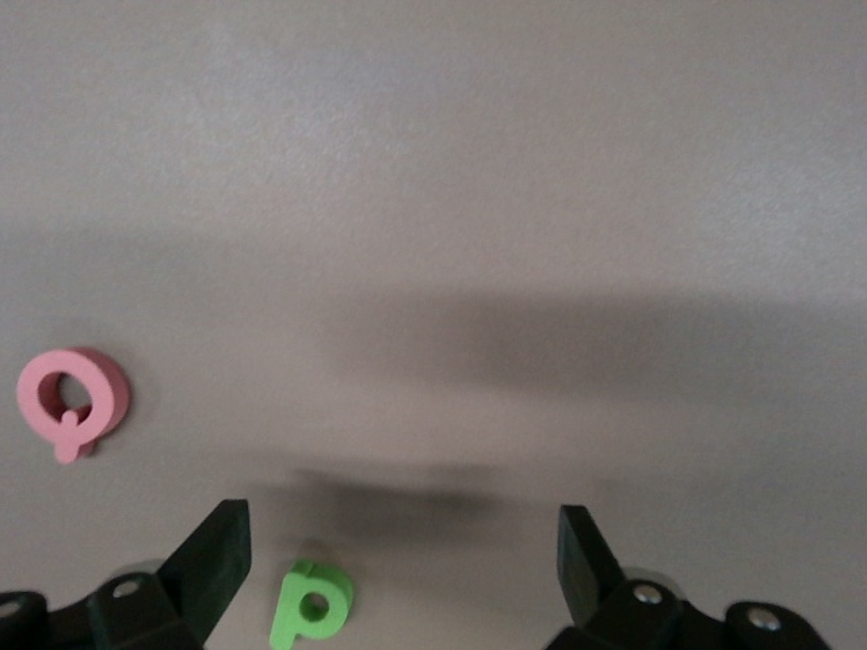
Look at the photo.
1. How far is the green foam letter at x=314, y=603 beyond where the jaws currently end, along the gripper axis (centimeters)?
2.1 centimeters from the fingertips.
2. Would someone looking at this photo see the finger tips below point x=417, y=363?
Yes.
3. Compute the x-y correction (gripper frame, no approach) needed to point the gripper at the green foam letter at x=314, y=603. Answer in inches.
Go 1.3 inches to the left and 1.5 inches down.
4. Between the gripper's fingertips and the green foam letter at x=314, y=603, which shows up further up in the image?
The gripper's fingertips are further up in the image.
